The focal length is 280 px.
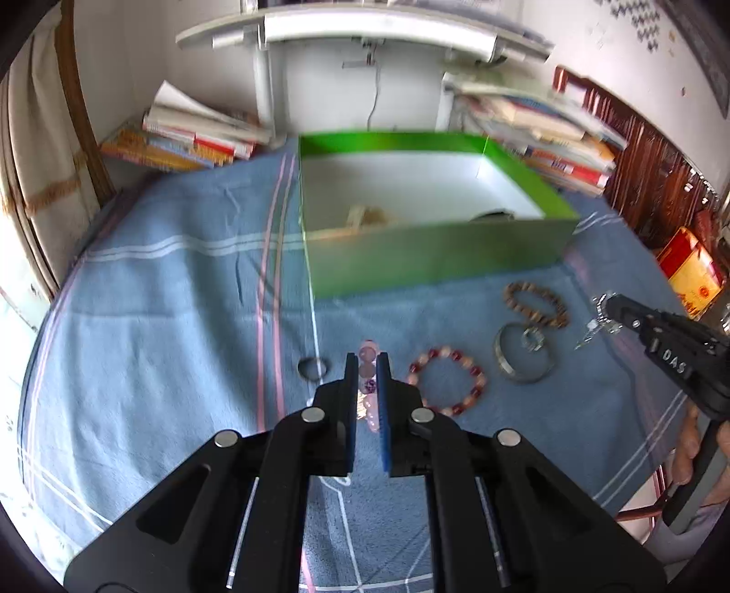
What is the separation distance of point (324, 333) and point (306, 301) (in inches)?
1.40

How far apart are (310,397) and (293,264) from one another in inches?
5.16

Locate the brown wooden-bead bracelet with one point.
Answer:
[536,304]

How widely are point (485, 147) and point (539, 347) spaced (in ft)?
0.996

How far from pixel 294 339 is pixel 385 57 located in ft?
1.781

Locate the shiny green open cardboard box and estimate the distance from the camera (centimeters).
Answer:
[434,260], 22.6 centimeters

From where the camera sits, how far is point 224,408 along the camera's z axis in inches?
6.80

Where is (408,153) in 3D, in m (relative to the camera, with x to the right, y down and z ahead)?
(0.060, -0.186, 0.351)

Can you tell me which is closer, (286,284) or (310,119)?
(286,284)

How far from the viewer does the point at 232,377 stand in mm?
188

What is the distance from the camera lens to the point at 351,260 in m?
0.207

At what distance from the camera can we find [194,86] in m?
0.374

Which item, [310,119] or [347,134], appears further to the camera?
[310,119]

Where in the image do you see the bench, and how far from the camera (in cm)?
(160,297), 23.2 cm

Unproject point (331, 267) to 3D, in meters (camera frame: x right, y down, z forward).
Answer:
(-0.025, -0.017, 0.208)

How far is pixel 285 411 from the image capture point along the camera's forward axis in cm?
17.6

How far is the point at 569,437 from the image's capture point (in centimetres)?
15.7

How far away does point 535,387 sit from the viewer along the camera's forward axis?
0.622ft

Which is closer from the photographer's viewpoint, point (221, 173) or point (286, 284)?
point (286, 284)

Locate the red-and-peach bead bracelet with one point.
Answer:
(450,381)

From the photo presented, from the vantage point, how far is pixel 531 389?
0.189 metres

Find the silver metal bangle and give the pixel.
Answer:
[523,361]
